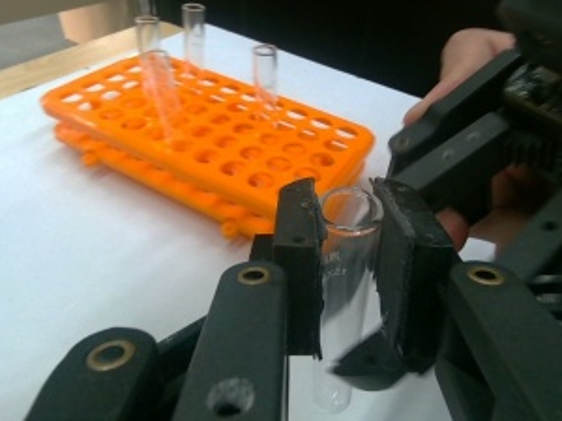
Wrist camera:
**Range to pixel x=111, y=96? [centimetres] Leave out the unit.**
34.1

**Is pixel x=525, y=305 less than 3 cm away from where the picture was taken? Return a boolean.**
false

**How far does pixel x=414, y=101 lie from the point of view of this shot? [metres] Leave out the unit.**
0.450

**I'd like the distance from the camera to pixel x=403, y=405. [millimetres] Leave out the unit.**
216

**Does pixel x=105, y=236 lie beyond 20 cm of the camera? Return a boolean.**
true

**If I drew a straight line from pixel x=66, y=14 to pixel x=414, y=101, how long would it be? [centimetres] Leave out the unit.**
205.0

